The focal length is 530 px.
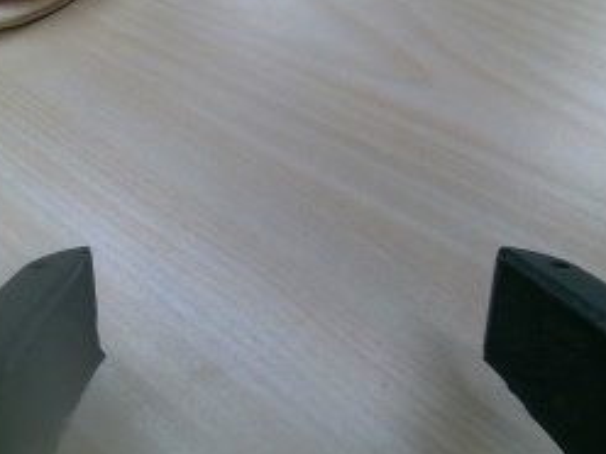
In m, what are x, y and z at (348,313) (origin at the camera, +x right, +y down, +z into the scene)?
(0.010, 0.020, 0.122)

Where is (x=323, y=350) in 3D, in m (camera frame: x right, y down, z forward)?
(0.004, 0.027, 0.117)

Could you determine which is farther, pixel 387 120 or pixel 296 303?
pixel 387 120

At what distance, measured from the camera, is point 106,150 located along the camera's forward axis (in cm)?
14.0

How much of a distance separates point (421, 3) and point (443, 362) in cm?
12.1

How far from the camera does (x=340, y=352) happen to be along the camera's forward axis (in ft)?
0.384

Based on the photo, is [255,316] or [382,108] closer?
[255,316]

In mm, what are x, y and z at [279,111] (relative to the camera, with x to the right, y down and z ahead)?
(-7, -33, 152)

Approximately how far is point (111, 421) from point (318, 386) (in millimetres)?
44

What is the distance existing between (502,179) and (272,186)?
60 millimetres

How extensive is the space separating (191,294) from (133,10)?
10.4cm

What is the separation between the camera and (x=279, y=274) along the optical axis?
126 mm

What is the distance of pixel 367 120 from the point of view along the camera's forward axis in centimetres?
15.3

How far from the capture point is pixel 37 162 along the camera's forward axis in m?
0.136

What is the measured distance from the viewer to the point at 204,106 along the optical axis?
151mm

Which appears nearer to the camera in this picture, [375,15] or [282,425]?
[282,425]

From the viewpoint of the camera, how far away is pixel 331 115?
0.153 metres

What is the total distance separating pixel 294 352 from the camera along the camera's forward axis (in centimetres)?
11.6

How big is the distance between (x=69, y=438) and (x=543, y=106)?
0.152m

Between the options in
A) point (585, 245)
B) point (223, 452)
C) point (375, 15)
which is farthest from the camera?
point (375, 15)

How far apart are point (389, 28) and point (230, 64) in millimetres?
53

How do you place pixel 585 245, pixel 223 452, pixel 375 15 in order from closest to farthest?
pixel 223 452 → pixel 585 245 → pixel 375 15

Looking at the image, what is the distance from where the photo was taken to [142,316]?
11.7 centimetres
